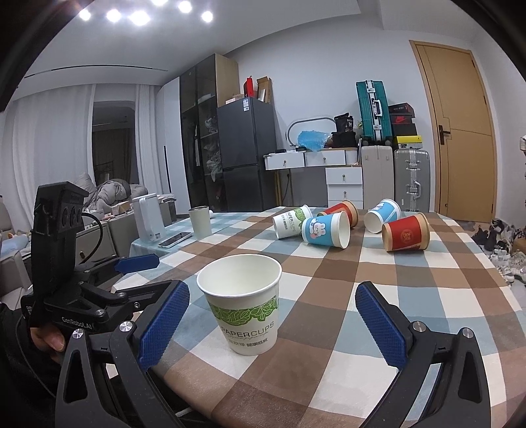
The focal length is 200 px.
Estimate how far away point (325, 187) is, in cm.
227.8
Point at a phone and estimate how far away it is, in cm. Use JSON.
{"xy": [183, 235], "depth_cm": 87.3}
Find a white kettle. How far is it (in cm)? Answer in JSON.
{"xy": [150, 226], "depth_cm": 82.6}
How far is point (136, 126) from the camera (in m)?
2.482
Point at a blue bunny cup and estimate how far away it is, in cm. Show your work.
Pixel: (329, 230)
Opposite edges: (325, 215), (325, 245)
Size in the image = 245 - 215 = 30 px
Actual size: about 5.9 cm
Depth = focal length * actual size / size in the image = 200 * 5.9 / 30 = 39.3 cm
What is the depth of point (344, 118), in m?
1.616
